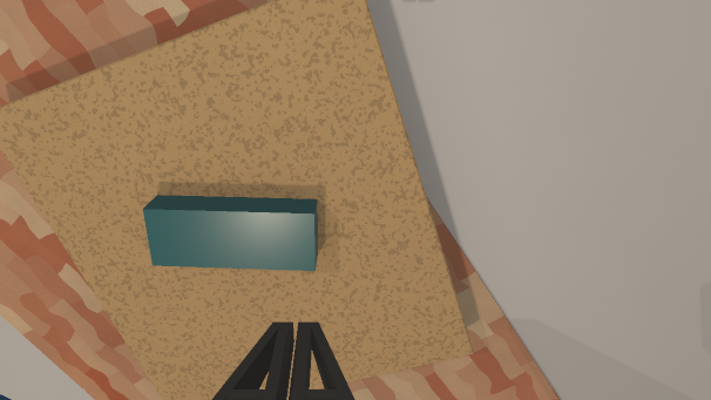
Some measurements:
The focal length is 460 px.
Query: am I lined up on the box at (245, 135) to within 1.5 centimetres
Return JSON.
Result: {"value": false}
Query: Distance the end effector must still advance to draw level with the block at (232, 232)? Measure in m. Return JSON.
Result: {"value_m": 0.094}
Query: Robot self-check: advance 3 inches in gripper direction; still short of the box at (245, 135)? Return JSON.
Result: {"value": true}
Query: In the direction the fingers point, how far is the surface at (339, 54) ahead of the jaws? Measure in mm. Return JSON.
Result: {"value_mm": 106}
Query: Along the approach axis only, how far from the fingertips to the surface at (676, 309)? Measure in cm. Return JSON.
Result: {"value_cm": 12.2}
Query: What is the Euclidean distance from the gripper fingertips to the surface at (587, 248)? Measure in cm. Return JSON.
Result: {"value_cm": 19.2}
